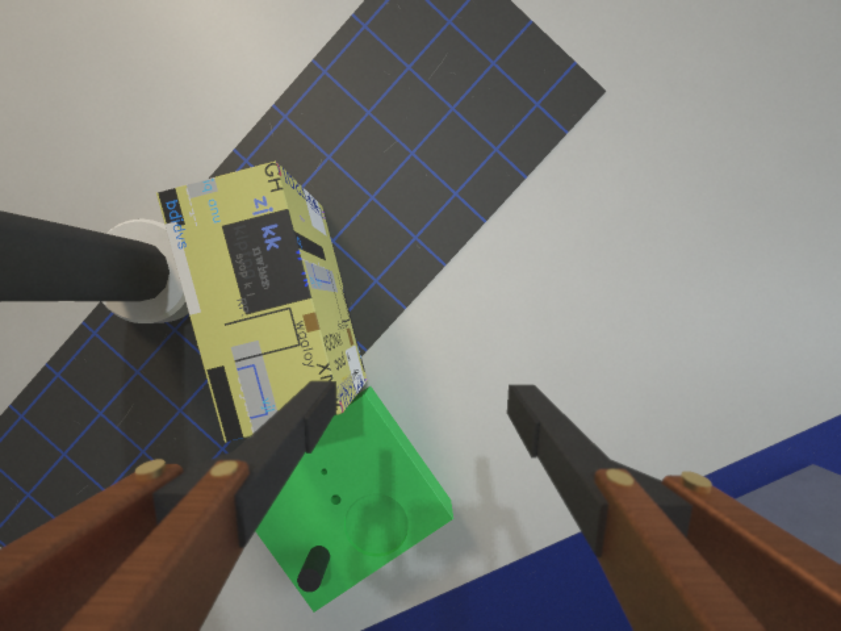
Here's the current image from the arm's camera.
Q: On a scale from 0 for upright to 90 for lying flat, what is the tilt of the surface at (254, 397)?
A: 90 deg
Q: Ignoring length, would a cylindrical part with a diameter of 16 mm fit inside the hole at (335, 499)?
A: nope
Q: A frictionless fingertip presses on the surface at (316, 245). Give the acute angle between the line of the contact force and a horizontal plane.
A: 0 deg
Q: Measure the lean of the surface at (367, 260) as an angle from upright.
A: 90 deg
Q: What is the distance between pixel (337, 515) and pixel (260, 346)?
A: 167 mm
